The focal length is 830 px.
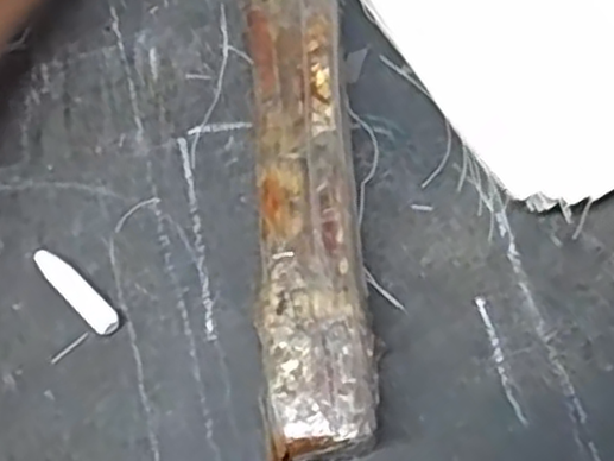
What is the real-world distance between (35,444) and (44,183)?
122mm

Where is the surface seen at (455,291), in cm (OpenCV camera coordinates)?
(6.2, 2.5, 34.6)

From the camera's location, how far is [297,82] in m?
0.36

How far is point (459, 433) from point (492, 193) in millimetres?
105

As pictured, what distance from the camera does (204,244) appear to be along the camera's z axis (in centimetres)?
36.5

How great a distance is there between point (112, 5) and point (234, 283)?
6.88 inches

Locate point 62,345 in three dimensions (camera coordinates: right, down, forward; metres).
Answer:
(-0.104, 0.048, 0.351)

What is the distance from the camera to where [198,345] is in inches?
13.63

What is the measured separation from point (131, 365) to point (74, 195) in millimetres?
90

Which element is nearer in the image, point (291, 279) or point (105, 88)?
point (291, 279)

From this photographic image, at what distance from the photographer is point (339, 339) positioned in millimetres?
310

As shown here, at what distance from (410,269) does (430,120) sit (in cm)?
7.4

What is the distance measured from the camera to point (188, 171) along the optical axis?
15.03 inches

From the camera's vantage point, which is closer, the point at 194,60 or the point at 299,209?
the point at 299,209

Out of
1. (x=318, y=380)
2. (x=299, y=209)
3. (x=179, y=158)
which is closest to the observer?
(x=318, y=380)

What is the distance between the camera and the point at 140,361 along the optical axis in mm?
344

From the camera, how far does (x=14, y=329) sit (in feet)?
1.17

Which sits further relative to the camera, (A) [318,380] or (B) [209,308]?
(B) [209,308]

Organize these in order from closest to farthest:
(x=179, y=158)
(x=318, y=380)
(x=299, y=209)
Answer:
(x=318, y=380) → (x=299, y=209) → (x=179, y=158)

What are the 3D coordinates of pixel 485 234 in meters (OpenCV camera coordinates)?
(0.076, 0.002, 0.354)

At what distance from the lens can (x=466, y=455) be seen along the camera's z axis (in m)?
0.32

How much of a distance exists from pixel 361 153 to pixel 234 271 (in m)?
0.08

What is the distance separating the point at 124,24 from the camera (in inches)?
16.68
